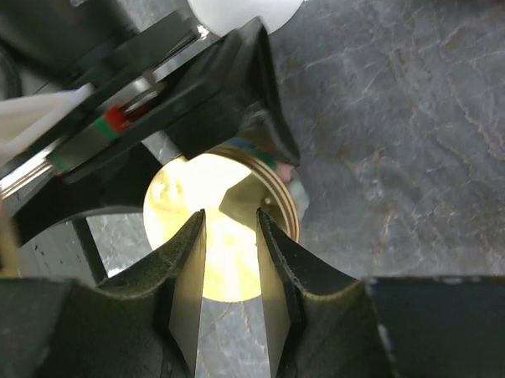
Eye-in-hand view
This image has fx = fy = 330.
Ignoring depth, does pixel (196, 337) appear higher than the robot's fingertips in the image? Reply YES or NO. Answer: NO
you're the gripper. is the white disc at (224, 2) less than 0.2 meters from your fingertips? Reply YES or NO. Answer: YES
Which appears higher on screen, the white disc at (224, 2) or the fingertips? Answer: the white disc at (224, 2)
